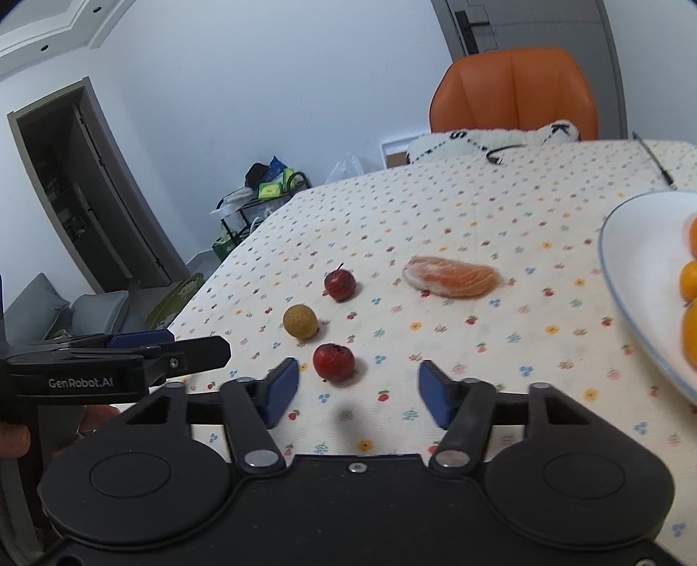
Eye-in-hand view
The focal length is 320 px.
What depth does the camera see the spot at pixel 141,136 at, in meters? 1.939 m.
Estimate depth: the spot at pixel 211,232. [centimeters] 238.8 cm from the camera.
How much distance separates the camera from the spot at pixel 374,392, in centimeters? About 17.8 cm from the camera.
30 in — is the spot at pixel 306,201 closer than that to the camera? Yep.
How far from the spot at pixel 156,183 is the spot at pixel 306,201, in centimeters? About 239.6 cm.
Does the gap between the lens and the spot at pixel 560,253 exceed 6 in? Yep.
